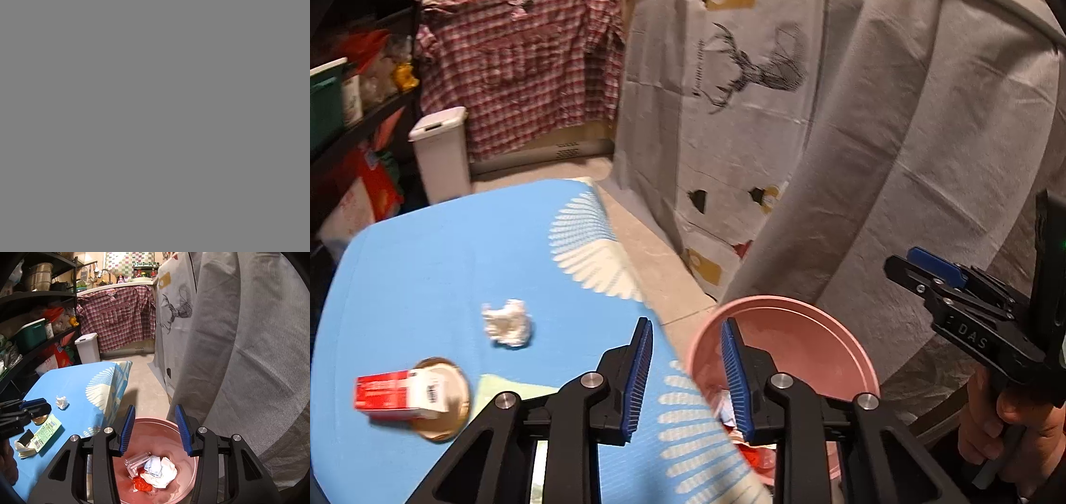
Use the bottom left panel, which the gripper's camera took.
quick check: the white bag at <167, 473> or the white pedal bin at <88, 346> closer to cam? The white bag.
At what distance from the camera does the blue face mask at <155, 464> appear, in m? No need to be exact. 0.35 m.
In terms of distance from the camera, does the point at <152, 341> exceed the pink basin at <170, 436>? Yes.
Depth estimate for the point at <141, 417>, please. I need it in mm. 317 mm.
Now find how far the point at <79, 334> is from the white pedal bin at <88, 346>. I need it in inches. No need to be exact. 11 in.
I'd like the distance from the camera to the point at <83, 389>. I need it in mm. 365 mm.
